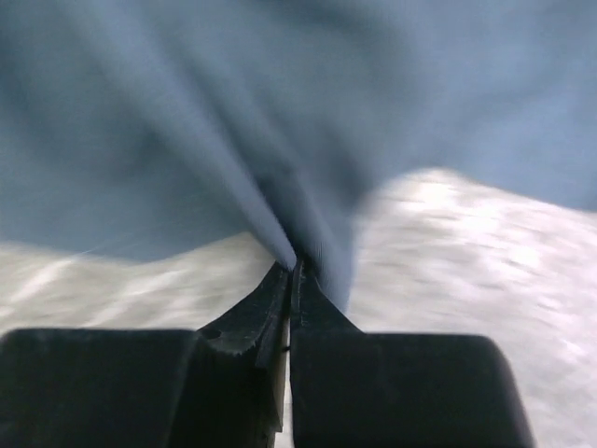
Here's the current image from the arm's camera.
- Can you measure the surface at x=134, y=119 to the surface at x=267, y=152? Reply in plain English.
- Roughly 2.0 inches.
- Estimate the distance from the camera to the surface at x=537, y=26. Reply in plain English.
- 6.8 inches.
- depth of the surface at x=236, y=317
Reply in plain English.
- I'd say 3.4 inches.
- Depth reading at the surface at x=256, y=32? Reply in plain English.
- 5.3 inches from the camera.
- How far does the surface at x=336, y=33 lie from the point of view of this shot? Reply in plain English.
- I'd estimate 5.6 inches.
